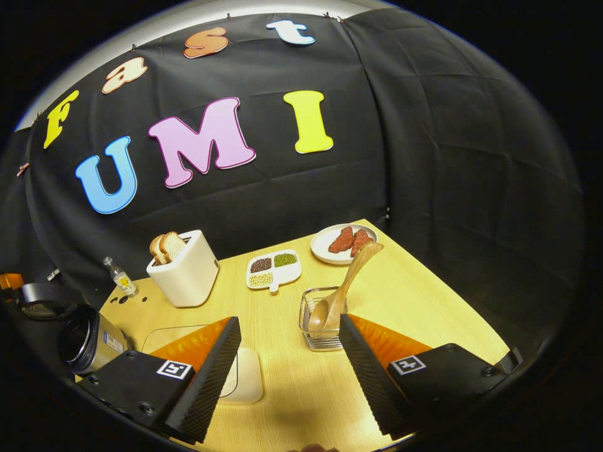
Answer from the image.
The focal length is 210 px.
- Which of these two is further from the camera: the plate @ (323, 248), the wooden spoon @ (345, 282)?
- The plate
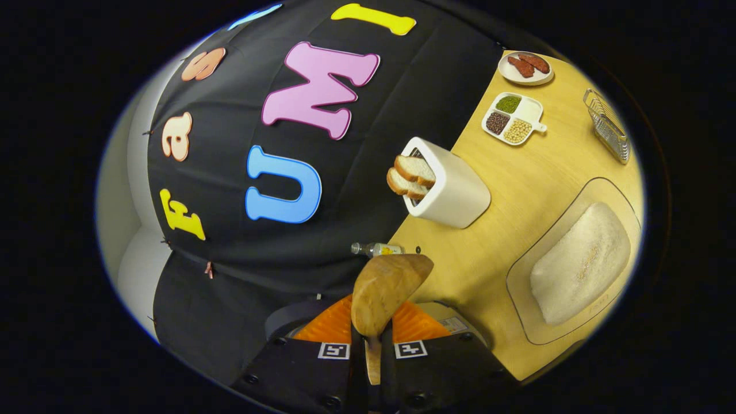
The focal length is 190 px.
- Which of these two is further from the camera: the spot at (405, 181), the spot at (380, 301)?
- The spot at (405, 181)
